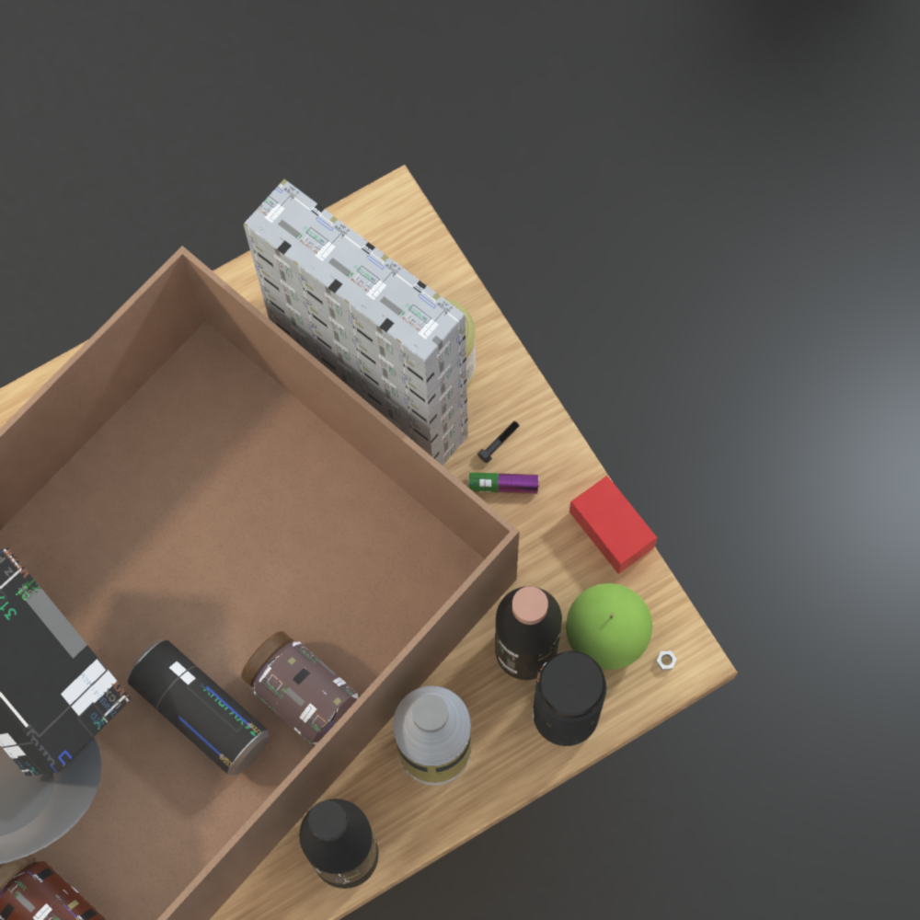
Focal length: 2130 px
<question>dist the battery at pixel 503,483 to the jar at pixel 569,698?
a: 0.5 m b: 0.3 m</question>
<answer>b: 0.3 m</answer>
<question>Depth estimate for point 360,442, please.
a: 2.0 m b: 1.1 m c: 3.6 m</question>
<answer>a: 2.0 m</answer>
<question>Camera-to-point 396,505 range?
a: 0.7 m b: 2.0 m c: 1.2 m</question>
<answer>b: 2.0 m</answer>
<question>camera to the jar at pixel 569,698 distance pls
a: 3.7 m b: 1.8 m</question>
<answer>b: 1.8 m</answer>
